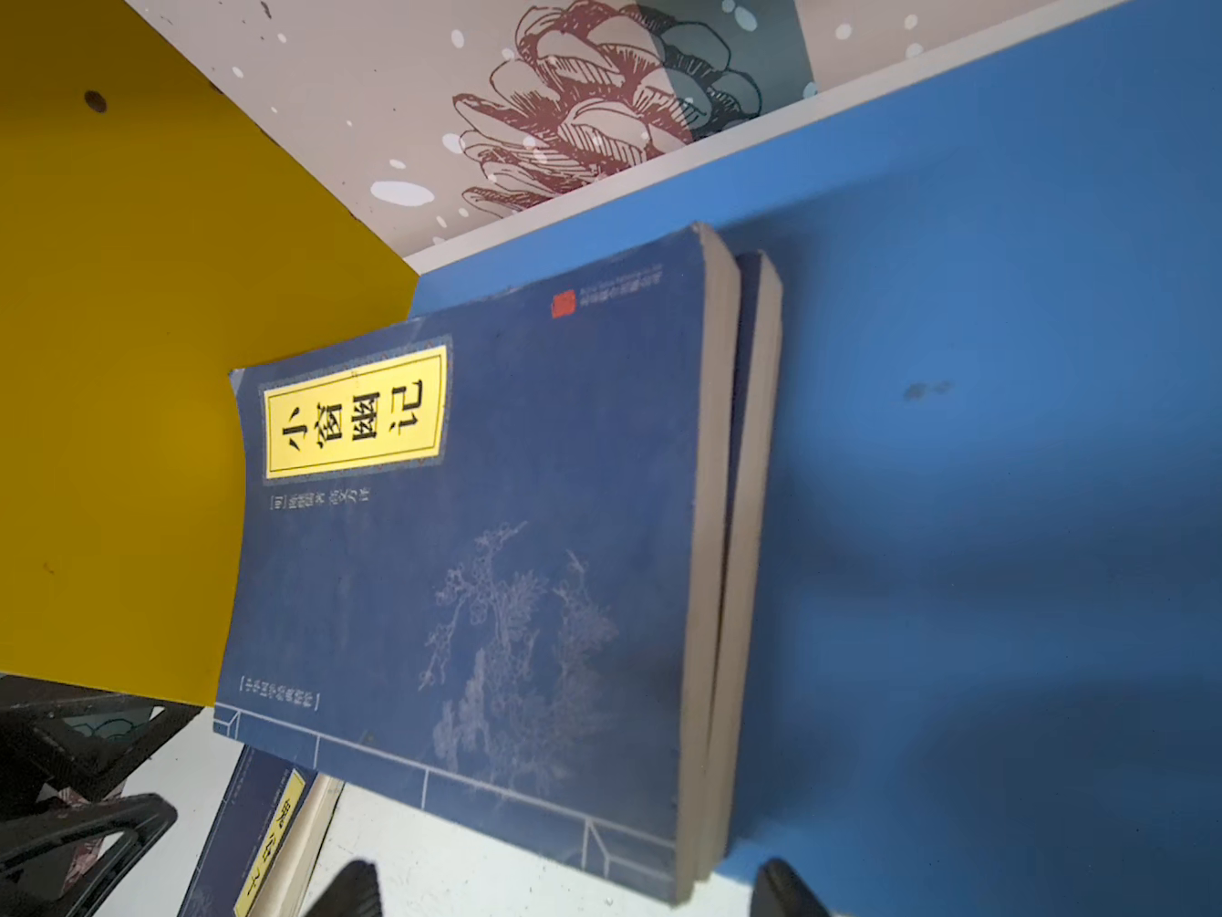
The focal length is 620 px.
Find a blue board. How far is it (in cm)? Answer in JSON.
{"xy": [1093, 746], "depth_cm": 10.6}
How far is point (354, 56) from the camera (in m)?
0.47
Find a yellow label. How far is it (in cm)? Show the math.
Pixel: (364, 416)
Edges: (350, 370), (364, 466)
Span in the image = √((364 − 350)² + (466 − 370)²) = 97 px
Actual span ≈ 3.1 cm
Distance from the camera = focal length × actual span / span in the image = 620 × 3.1 / 97 = 19.8 cm
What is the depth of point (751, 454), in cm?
14.5
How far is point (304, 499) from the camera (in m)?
0.21
